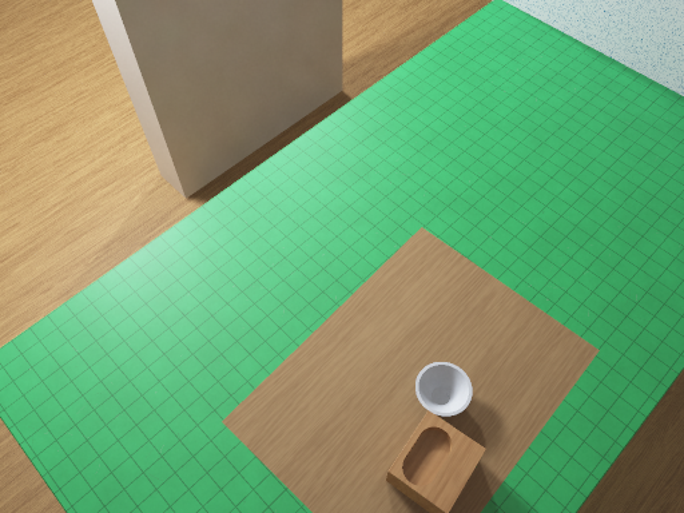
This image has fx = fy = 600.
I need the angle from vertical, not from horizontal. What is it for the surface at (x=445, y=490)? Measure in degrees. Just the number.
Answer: 90
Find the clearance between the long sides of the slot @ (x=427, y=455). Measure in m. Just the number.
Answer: 0.047
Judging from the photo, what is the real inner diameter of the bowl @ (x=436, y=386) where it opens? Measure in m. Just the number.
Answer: 0.074
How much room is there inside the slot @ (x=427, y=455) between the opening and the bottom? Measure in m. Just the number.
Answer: 0.015
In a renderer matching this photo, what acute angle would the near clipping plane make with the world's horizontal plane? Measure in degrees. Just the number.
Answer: 33
